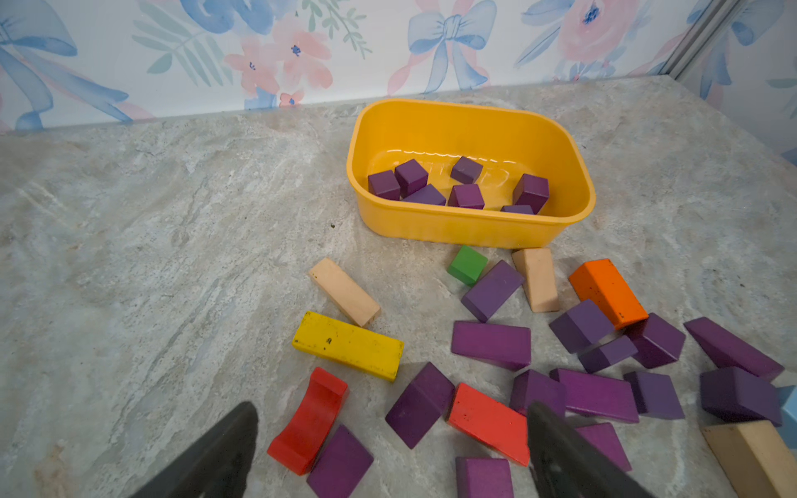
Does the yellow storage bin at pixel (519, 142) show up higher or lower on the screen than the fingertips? higher
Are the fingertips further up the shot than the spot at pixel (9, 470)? yes
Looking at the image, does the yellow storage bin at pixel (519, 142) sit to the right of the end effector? yes
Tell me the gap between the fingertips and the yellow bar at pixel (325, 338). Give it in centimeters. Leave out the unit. 15.0
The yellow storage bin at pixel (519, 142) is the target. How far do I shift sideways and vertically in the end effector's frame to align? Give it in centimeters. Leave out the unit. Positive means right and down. (+16.1, -4.5)
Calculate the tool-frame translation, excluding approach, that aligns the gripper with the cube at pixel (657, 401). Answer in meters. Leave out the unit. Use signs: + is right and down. (+0.211, +0.112)
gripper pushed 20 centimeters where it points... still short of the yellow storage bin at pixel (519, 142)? yes
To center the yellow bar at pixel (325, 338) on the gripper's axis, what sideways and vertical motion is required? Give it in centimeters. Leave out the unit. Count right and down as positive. (-5.7, +7.7)
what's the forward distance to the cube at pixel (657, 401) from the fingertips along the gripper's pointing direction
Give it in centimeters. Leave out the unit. 8.6
